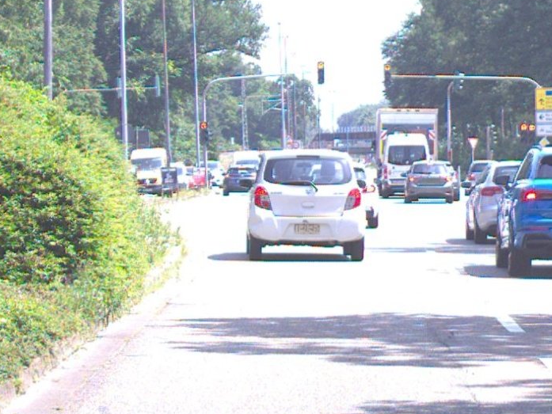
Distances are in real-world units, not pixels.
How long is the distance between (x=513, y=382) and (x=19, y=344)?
3.21 metres

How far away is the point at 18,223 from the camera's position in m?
22.9

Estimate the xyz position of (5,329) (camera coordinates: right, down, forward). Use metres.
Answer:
(-1.72, 0.77, 17.24)

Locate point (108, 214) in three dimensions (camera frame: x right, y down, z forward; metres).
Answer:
(-1.46, 0.06, 23.57)

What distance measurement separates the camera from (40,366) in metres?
16.6

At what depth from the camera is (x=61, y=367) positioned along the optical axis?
57.5 feet

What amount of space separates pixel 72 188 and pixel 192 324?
164 cm

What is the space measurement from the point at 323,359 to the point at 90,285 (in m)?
4.35

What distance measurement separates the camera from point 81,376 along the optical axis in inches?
697

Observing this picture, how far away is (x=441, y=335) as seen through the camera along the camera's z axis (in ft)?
71.3

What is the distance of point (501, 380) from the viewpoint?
57.8 feet

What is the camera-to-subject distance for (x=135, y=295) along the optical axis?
2146cm

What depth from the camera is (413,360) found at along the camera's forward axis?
19.1 metres

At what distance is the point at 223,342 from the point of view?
68.5 ft

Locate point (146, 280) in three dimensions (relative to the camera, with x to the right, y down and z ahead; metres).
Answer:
(-1.17, 0.67, 24.75)
